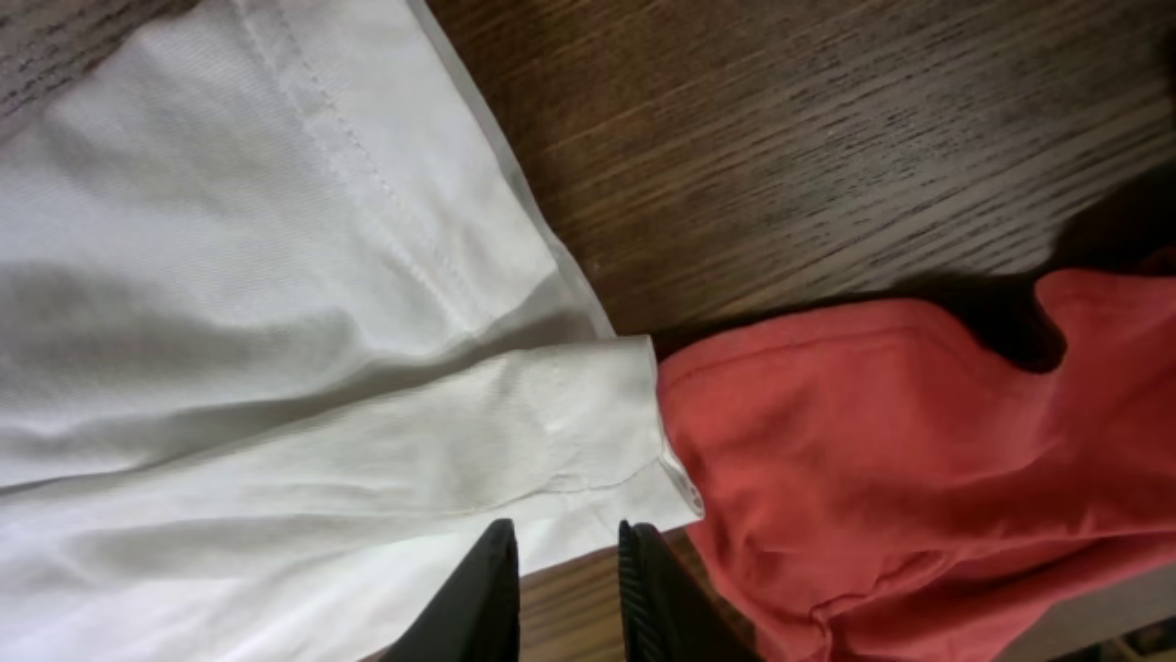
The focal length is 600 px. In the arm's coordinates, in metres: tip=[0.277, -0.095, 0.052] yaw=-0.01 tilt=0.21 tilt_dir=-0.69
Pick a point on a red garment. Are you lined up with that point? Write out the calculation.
Red garment: pixel (938, 486)
Going straight down, the gripper lands at: (553, 402)
Gap right in the image ~ 0.125 m
Gap up in the image ~ -0.063 m
Image right, in the arm's axes = (cos(yaw), sin(yaw)) = (cos(-0.01), sin(-0.01)) = (1.000, -0.010)
Image up, in the arm's axes = (-sin(yaw), cos(yaw)) = (0.010, 1.000)
Move = gap right * image right + gap up * image up = 0.125 * (1.000, -0.010) + (-0.063) * (0.010, 1.000) = (0.124, -0.064) m
Target = tip + move = (0.277, -0.095) + (0.124, -0.064) = (0.401, -0.159) m
Length of the move = sqrt(0.124**2 + (-0.064)**2) = 0.140 m
Lined up (within 0.02 m)? 0.140 >= 0.02, so no
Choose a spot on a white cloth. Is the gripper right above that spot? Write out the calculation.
White cloth: pixel (291, 284)
Going straight down, the gripper lands at: (553, 402)
Gap right in the image ~ -0.048 m
Gap up in the image ~ 0.027 m
Image right, in the arm's axes = (cos(yaw), sin(yaw)) = (cos(-0.01), sin(-0.01)) = (1.000, -0.010)
Image up, in the arm's axes = (-sin(yaw), cos(yaw)) = (0.010, 1.000)
Move = gap right * image right + gap up * image up = -0.048 * (1.000, -0.010) + 0.027 * (0.010, 1.000) = (-0.048, 0.027) m
Target = tip + move = (0.277, -0.095) + (-0.048, 0.027) = (0.229, -0.068) m
Length of the move = sqrt((-0.048)**2 + 0.027**2) = 0.055 m
Lined up (within 0.02 m)? 0.055 >= 0.02, so no
